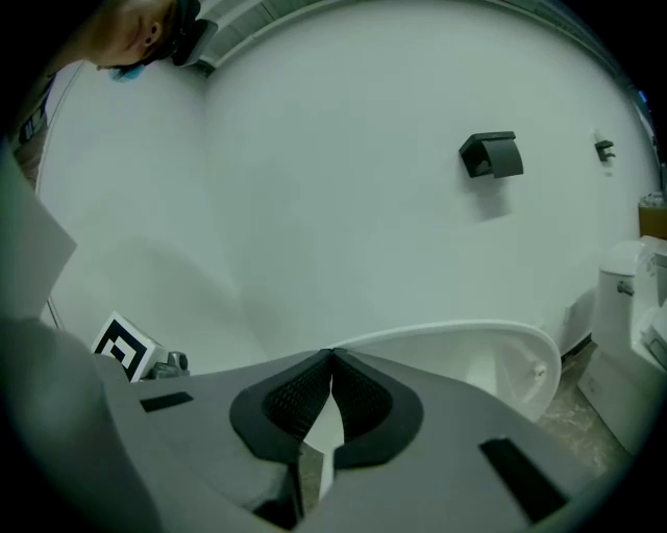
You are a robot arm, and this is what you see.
Query: What is the depth value of the point at (300, 337)?
Result: Roughly 64.5 centimetres.
Query: What's the z-distance of the point at (365, 127) from the camera?
Result: Roughly 42.8 centimetres.
Query: Give the depth of the point at (224, 254) relative to the camera.
Result: Roughly 71.2 centimetres.
